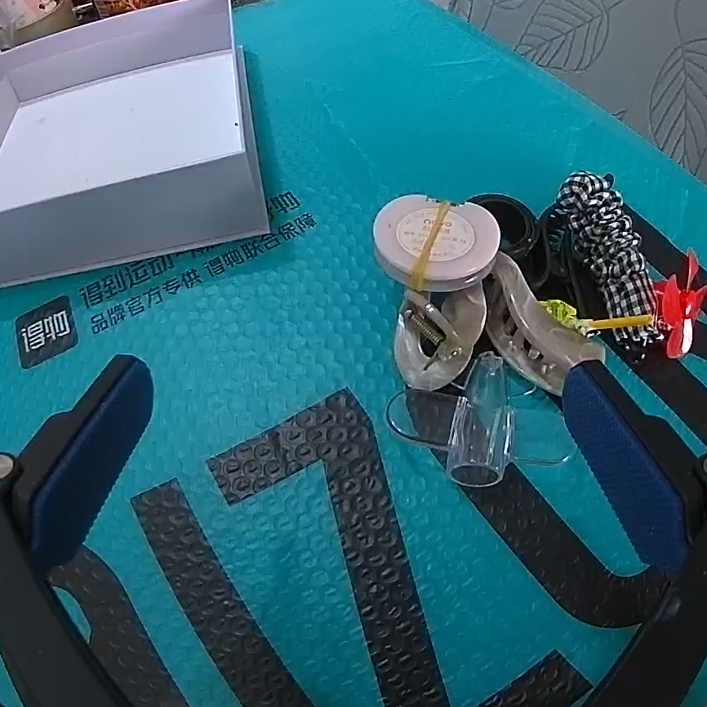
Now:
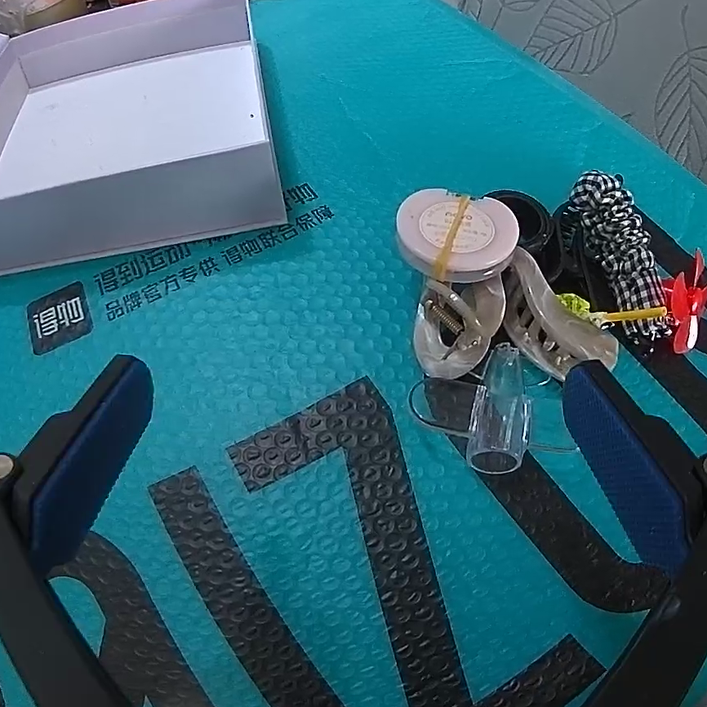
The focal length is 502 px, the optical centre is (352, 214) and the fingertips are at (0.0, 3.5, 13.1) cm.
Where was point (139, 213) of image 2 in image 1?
[123, 225]
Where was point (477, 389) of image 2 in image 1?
[458, 401]
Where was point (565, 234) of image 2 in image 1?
[552, 238]
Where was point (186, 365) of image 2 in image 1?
[168, 378]
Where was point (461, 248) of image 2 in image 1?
[440, 256]
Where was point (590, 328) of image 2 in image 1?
[575, 336]
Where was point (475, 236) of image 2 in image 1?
[454, 243]
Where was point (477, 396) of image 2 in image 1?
[458, 408]
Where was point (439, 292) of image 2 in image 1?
[415, 303]
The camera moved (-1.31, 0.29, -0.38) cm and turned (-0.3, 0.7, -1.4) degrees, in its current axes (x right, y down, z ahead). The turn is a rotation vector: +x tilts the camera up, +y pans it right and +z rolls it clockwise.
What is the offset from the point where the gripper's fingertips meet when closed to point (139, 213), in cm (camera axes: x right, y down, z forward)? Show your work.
In image 1: (123, 225)
Lens distortion: too large to triangulate
Depth ~ 24.8 cm
Right of the camera ~ -11.2 cm
Down from the camera ~ -0.1 cm
From the fingertips = (right, down, depth) - fingertips = (-11.2, -0.1, 24.8) - (0.0, 3.5, 13.1) = (-11.2, -3.6, 11.7) cm
Between the fingers? no
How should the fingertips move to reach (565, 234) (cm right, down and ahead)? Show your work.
In image 1: (552, 238)
Lens distortion: too large to triangulate
Depth ~ 24.6 cm
Right of the camera ~ 11.2 cm
Down from the camera ~ 1.1 cm
From the fingertips = (right, down, depth) - fingertips = (11.2, 1.1, 24.6) - (0.0, 3.5, 13.1) = (11.2, -2.4, 11.5) cm
Between the fingers? no
